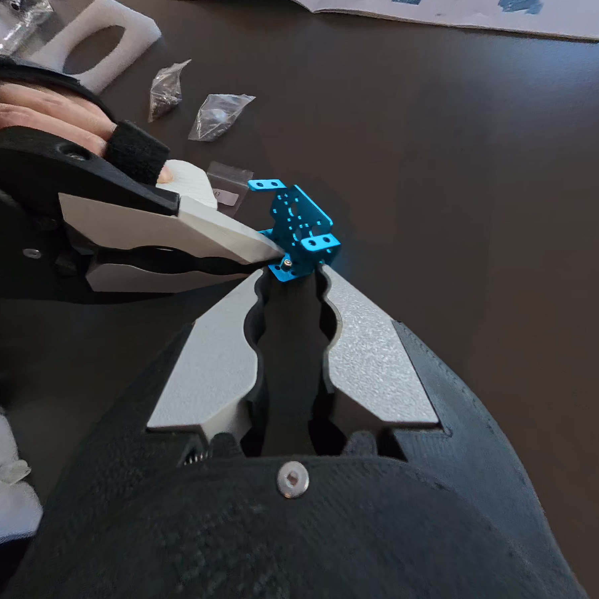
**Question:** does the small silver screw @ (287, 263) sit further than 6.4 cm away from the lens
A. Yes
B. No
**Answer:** A

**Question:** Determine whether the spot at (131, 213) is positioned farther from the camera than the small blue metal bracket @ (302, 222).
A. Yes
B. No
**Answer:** B

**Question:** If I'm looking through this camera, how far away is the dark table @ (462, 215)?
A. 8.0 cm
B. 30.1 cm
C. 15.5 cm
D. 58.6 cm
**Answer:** C

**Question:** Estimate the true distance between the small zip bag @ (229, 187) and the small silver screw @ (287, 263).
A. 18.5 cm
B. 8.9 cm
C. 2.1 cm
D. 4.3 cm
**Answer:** B

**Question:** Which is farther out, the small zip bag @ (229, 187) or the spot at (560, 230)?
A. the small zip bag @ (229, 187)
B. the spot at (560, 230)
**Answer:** A

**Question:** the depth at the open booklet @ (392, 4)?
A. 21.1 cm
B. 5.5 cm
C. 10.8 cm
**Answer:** A

